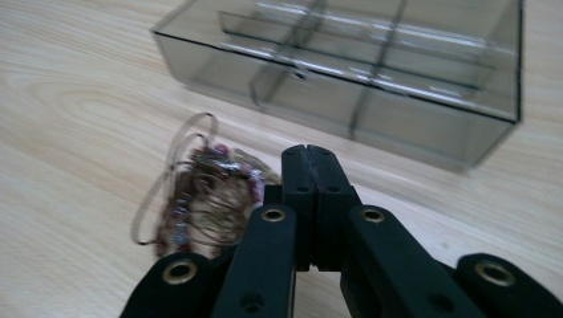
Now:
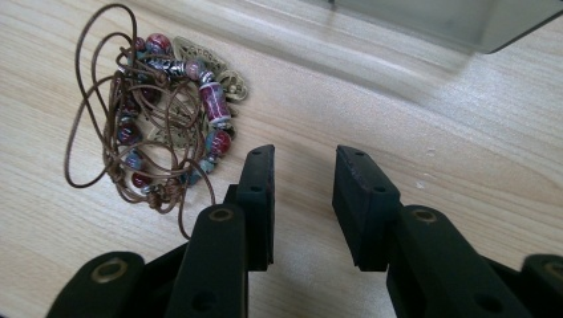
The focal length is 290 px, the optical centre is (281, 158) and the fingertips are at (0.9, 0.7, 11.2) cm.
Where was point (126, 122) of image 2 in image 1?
[182, 203]
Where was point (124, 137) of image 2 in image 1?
[178, 214]
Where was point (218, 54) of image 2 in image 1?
[265, 161]
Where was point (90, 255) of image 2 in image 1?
out of view
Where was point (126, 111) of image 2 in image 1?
[185, 195]
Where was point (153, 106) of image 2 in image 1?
[208, 192]
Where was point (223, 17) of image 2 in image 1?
[269, 139]
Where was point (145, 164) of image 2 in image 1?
[188, 242]
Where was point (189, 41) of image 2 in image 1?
[243, 151]
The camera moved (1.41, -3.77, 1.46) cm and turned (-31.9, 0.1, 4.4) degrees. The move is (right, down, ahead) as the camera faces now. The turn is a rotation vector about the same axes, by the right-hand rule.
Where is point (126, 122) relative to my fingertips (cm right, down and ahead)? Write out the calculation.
In image 1: (182, 203)
Lens distortion: small
With the camera's turn undone = (182, 203) rotated by (31.9, -0.1, -4.4) degrees = (172, 43)
Disparity in y = 43 - 122 = -79 px
Pixels from centre = 43 - 158 = -115 px
Depth = (focal length * move down - pixels from centre * move ahead) / disparity = (290 * (-3.77) - (-115) * 1.46) / (-79) = (-1093.3 - (-167.9)) / (-79) = -925.4 / (-79) = 11.7 cm
Right of the camera = (x - centre x) * depth / focal length = (126 - 281) * 11.7 / 290 = -6.3 cm
Down from the camera = (y - centre y) * depth / focal length = (122 - 158) * 11.7 / 290 = -1.5 cm
From the fingertips = (right, down, depth) - fingertips = (-6.3, -1.5, 11.7) - (0.9, 0.7, 11.2) = (-7.2, -2.2, 0.5) cm
Between the fingers? no
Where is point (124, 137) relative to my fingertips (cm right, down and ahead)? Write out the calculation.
In image 1: (178, 214)
Lens distortion: small
With the camera's turn undone = (178, 214) rotated by (31.9, -0.1, -4.4) degrees = (171, 56)
Disparity in y = 56 - 137 = -81 px
Pixels from centre = 56 - 158 = -102 px
Depth = (focal length * move down - pixels from centre * move ahead) / disparity = (290 * (-3.77) - (-102) * 1.46) / (-81) = (-1093.3 - (-148.92)) / (-81) = -944.38 / (-81) = 11.7 cm
Right of the camera = (x - centre x) * depth / focal length = (124 - 281) * 11.7 / 290 = -6.3 cm
Down from the camera = (y - centre y) * depth / focal length = (137 - 158) * 11.7 / 290 = -0.8 cm
From the fingertips = (right, down, depth) - fingertips = (-6.3, -0.8, 11.7) - (0.9, 0.7, 11.2) = (-7.2, -1.5, 0.5) cm
Between the fingers? no
